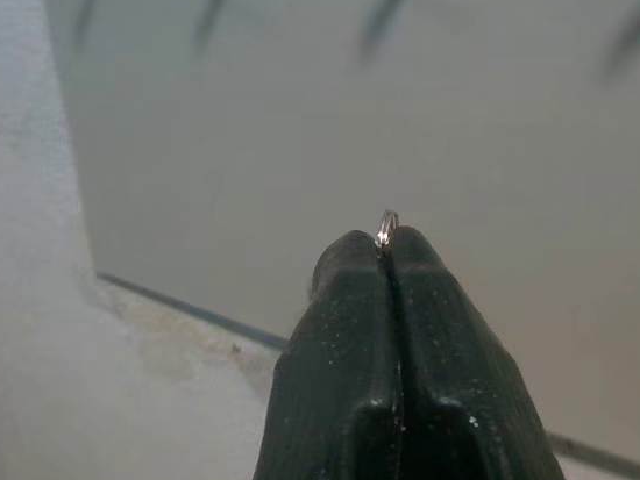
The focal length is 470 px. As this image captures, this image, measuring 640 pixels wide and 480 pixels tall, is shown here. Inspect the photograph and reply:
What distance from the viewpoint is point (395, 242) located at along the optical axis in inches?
3.60

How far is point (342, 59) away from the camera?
0.149 m

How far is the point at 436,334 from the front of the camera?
0.209 feet

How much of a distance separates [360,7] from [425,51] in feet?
0.083

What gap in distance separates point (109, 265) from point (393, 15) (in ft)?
0.646

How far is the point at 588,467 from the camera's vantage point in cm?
15.0

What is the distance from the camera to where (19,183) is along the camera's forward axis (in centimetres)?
27.6

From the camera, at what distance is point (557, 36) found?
116mm

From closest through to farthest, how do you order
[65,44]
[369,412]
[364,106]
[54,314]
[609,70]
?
[369,412]
[609,70]
[364,106]
[65,44]
[54,314]

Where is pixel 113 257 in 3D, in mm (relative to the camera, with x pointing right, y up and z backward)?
(-108, -9, -251)

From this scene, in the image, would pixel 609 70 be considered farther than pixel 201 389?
No

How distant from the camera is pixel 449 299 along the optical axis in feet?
0.228

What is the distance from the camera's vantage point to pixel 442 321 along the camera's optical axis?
0.065 metres

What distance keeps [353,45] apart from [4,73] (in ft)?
0.724

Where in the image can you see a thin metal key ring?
(385,229)

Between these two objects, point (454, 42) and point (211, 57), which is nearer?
point (454, 42)

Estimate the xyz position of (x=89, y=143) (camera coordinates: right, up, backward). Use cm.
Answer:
(-11.6, 4.9, -23.8)

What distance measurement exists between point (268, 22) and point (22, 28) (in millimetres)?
161
